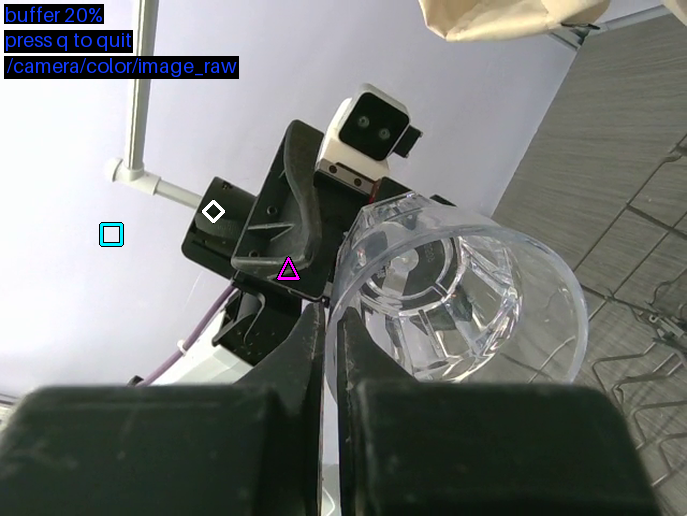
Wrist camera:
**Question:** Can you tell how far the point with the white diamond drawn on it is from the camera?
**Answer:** 0.320 m

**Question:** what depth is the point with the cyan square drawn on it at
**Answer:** 0.745 m

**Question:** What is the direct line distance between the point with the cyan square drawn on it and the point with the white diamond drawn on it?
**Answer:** 0.525 m

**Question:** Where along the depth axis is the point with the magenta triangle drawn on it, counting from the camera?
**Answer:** 0.209 m

